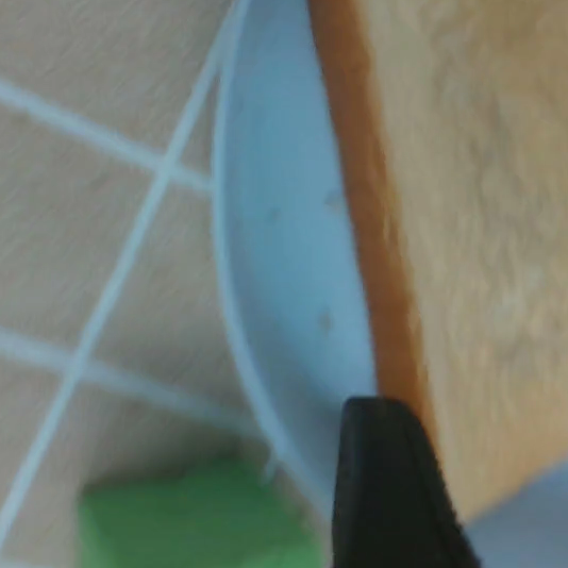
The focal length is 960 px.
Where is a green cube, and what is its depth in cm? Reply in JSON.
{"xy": [195, 537], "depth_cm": 17.0}
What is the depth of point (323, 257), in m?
0.184
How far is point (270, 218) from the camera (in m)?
0.176
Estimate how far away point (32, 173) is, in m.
0.161
